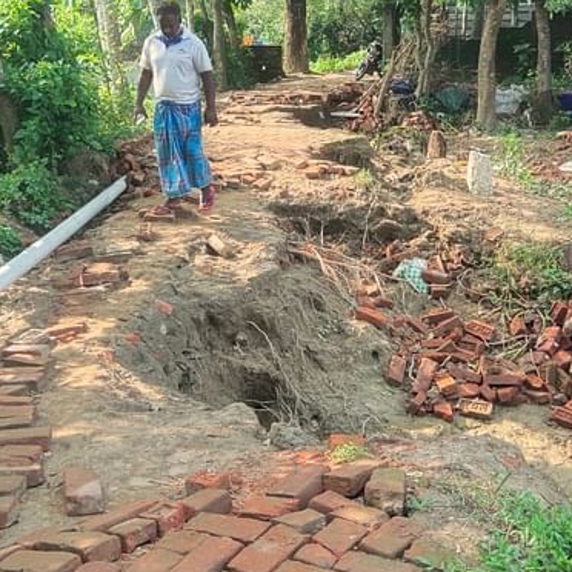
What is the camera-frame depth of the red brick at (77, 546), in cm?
274.0
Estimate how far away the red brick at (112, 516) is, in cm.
294.3
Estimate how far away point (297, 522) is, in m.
2.846
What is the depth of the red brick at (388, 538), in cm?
274.2
